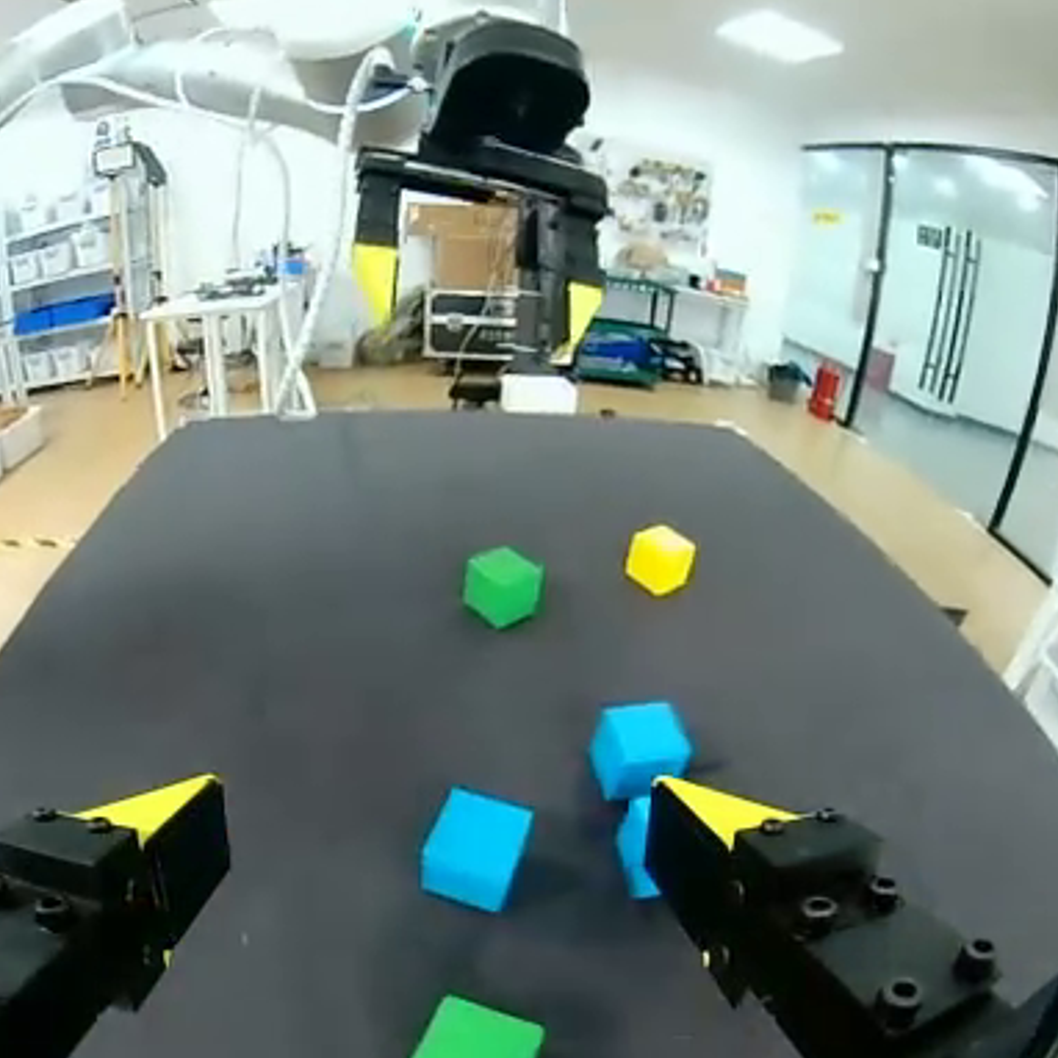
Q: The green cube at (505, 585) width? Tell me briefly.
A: roughly 4.0 cm
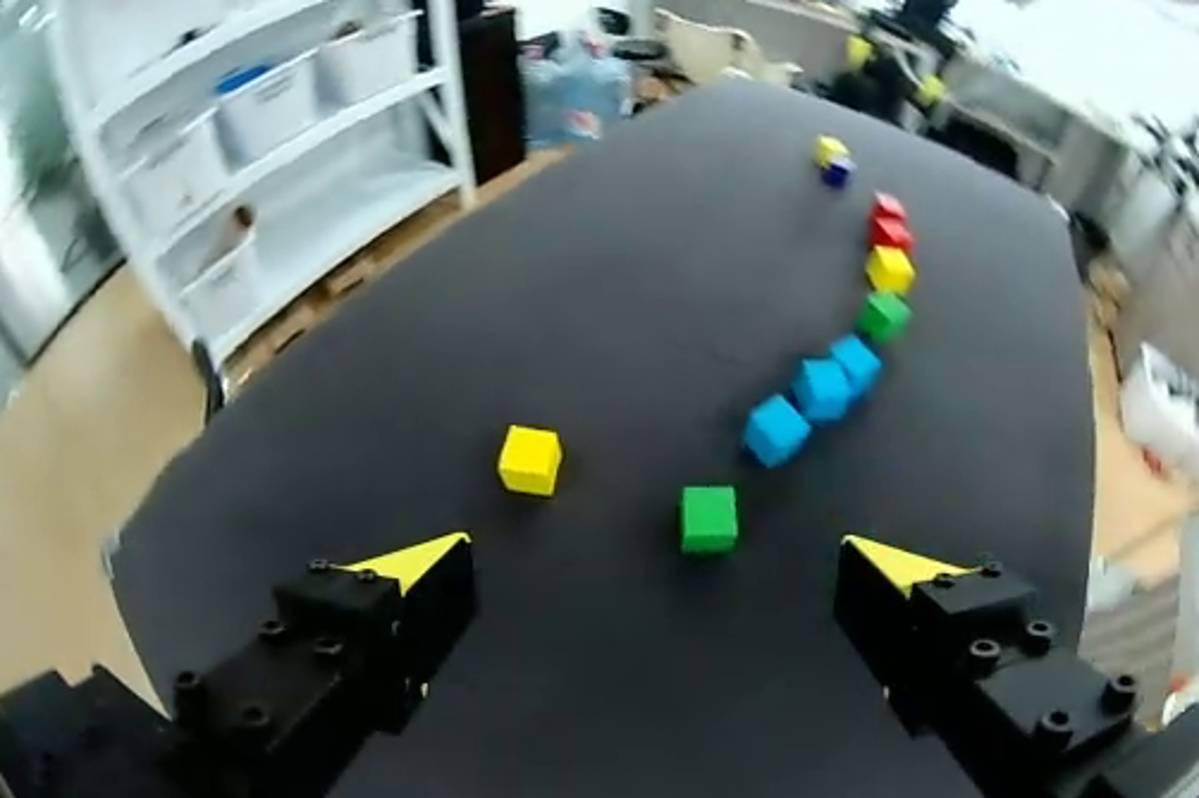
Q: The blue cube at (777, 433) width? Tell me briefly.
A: roughly 3.9 cm
